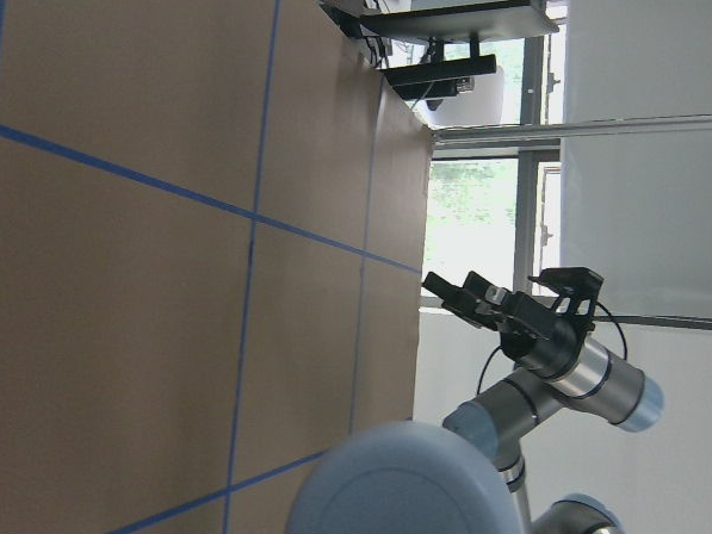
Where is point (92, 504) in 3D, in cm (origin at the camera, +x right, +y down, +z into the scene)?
(-28.2, 25.4, 59.2)

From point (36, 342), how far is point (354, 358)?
72.1cm

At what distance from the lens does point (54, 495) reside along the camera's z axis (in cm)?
55.1

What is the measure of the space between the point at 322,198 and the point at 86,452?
22.79 inches

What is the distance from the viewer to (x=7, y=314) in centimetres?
50.0

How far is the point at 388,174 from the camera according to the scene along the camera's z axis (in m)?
1.281

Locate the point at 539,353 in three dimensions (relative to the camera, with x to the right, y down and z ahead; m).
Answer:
(0.236, 0.111, 0.710)

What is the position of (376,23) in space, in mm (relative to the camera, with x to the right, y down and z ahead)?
(40, -479, 1087)

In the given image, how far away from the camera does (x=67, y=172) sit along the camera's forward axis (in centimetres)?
54.7

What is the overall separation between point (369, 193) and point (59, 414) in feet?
2.555

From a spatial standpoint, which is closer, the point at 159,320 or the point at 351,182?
the point at 159,320

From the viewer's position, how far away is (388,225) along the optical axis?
129.6cm

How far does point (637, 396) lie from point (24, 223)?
2.530 ft

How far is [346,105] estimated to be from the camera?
42.30 inches

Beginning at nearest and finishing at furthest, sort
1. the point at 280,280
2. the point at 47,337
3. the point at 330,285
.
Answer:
the point at 47,337, the point at 280,280, the point at 330,285

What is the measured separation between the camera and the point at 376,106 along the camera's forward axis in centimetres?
120.1

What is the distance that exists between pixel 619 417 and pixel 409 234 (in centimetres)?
75.5

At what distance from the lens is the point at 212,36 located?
726mm

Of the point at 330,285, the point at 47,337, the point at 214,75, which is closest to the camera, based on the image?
the point at 47,337

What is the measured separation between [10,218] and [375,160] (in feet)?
2.675

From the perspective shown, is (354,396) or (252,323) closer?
(252,323)

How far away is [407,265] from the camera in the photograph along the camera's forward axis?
1.421 m

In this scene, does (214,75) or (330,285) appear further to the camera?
(330,285)
